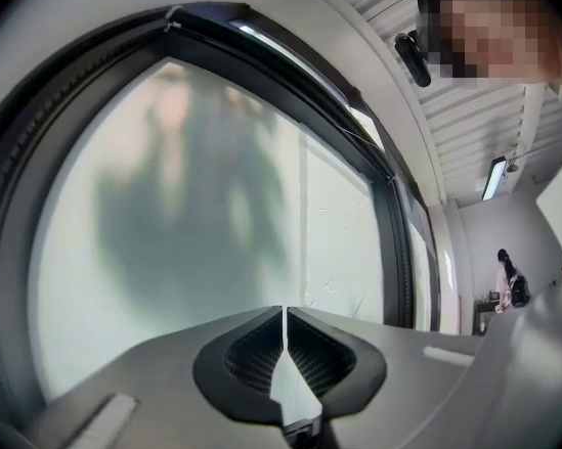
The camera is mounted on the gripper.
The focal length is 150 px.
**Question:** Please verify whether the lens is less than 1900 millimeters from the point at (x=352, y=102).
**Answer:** Yes.

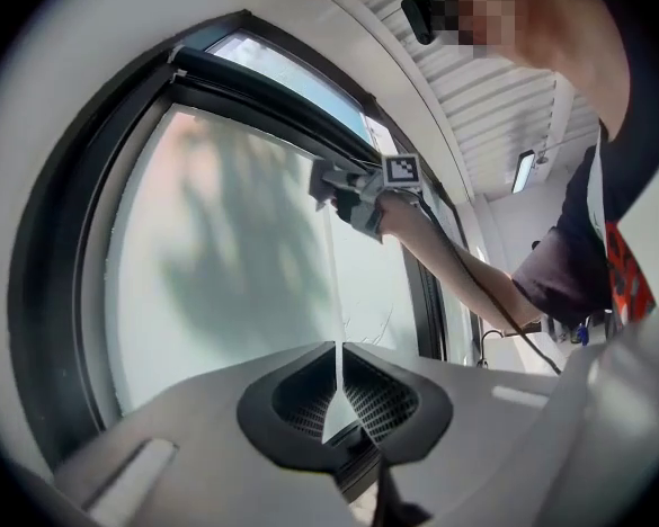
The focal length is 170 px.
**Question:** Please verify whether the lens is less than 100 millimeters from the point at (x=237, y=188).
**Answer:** No.

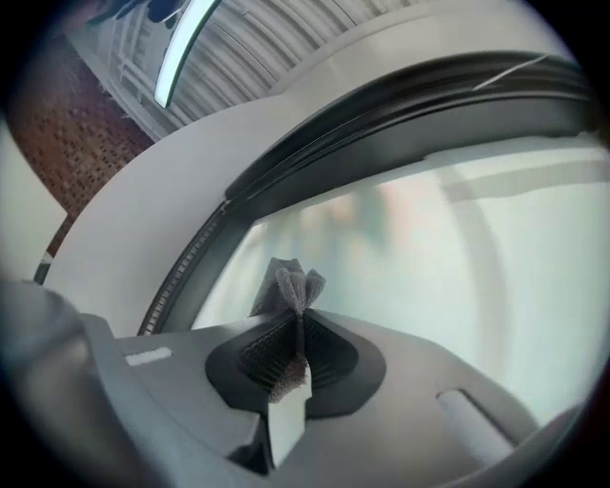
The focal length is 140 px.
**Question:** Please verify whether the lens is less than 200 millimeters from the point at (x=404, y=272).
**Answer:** Yes.

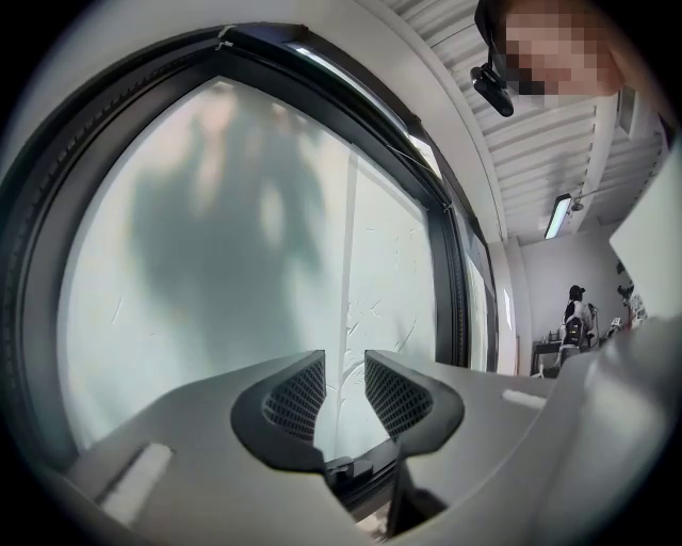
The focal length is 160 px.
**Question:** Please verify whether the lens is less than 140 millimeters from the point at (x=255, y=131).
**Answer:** No.

